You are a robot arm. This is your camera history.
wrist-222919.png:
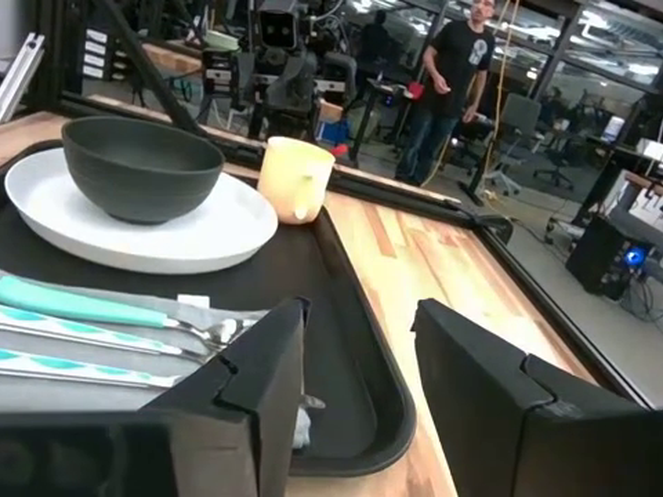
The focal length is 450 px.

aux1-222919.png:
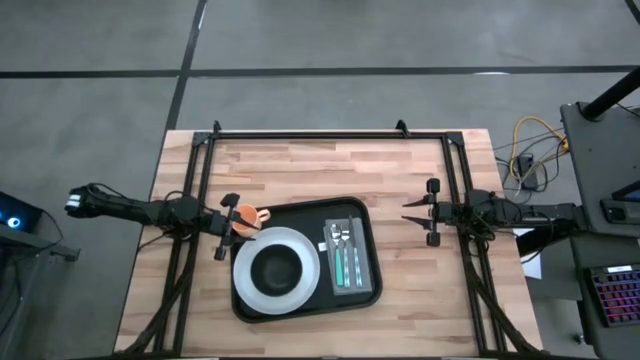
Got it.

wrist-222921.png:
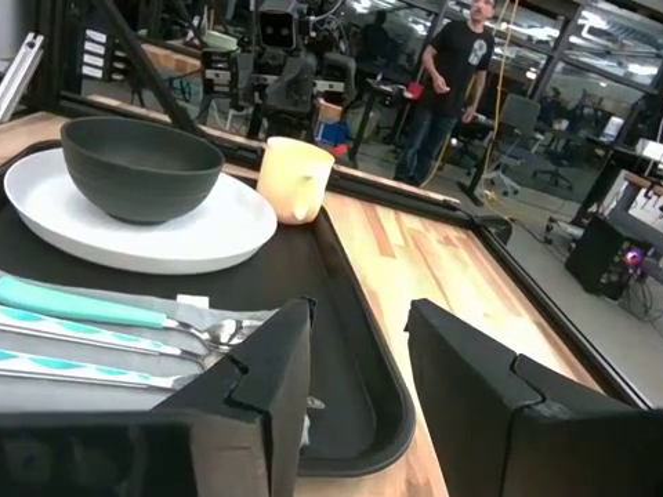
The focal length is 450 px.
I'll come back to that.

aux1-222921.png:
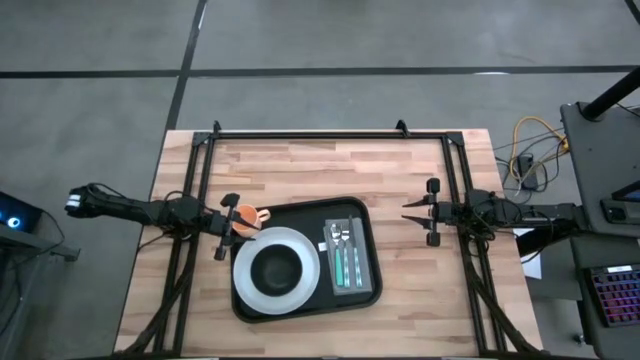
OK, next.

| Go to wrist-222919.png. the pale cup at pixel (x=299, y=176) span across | 0.08 m. |
